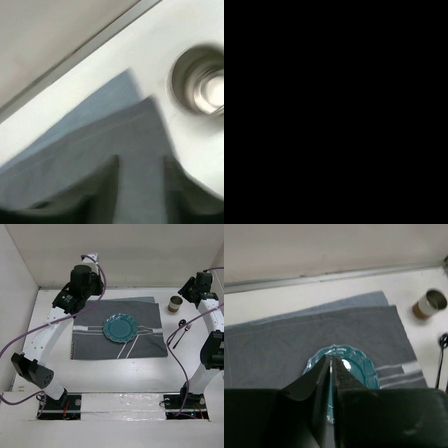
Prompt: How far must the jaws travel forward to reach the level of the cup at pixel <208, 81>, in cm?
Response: 18.0 cm

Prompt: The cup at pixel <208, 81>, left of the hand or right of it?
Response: right

